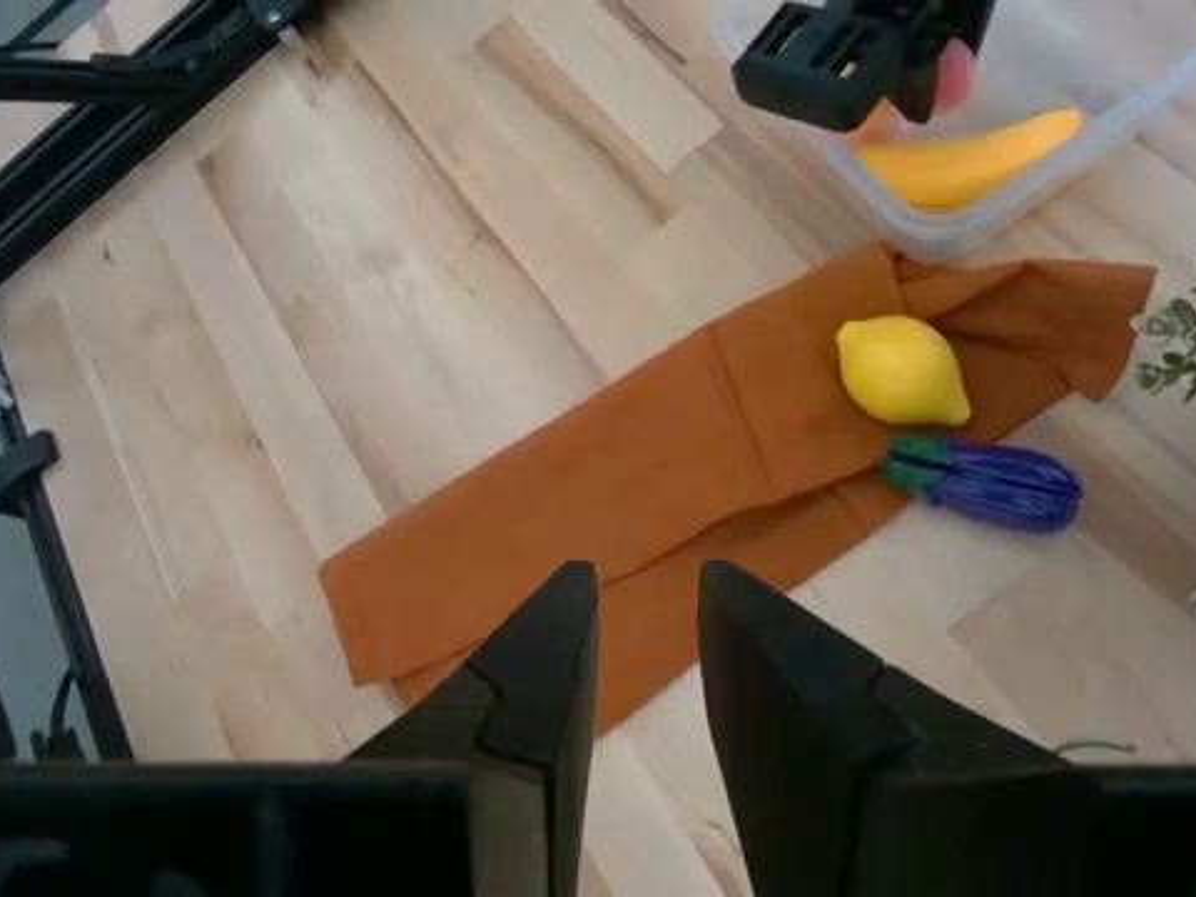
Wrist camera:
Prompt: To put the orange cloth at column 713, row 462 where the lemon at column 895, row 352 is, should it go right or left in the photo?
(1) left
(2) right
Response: (2) right

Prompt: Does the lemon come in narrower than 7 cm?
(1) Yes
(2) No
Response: (1) Yes

